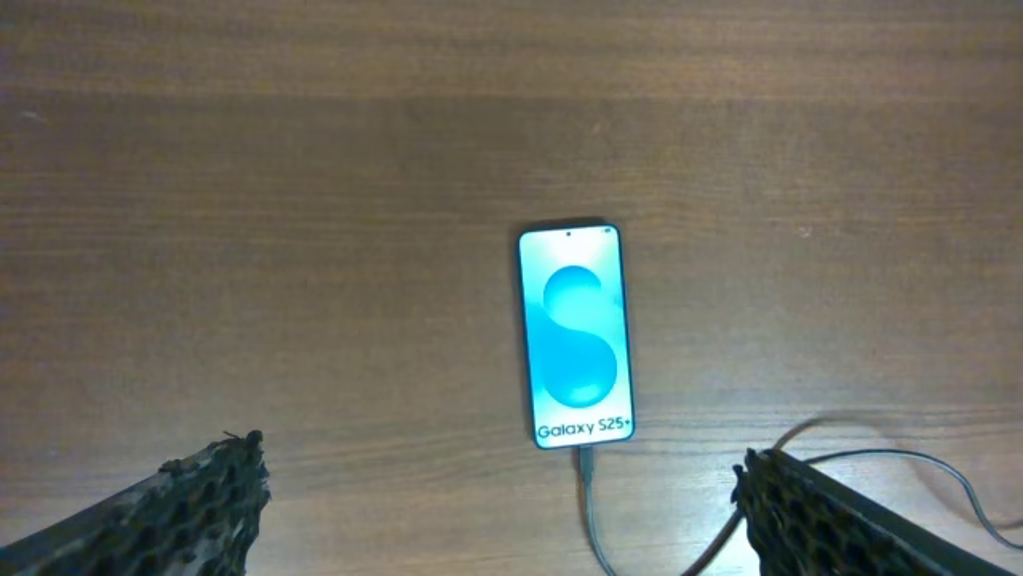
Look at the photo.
**Question:** For a two-finger grasp, how wide is the phone?
**Answer:** 7.6 cm

